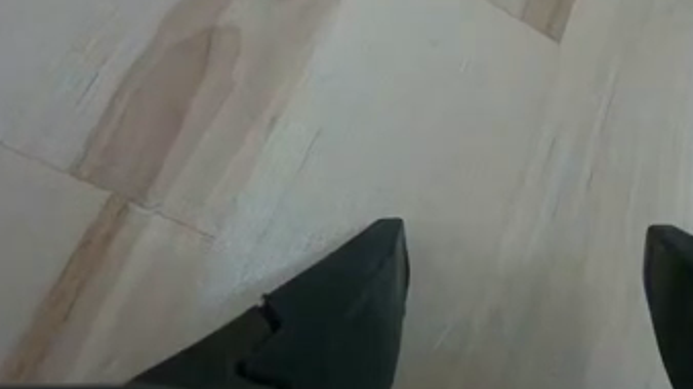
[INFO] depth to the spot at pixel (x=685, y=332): 8.5 cm.
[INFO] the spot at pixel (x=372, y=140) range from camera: 11.7 cm.
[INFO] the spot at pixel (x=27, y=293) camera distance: 9.9 cm.
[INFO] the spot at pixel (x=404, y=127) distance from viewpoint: 11.9 cm.
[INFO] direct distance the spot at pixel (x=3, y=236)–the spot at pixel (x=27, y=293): 0.8 cm.
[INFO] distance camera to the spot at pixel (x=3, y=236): 9.9 cm.
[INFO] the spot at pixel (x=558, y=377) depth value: 11.8 cm.
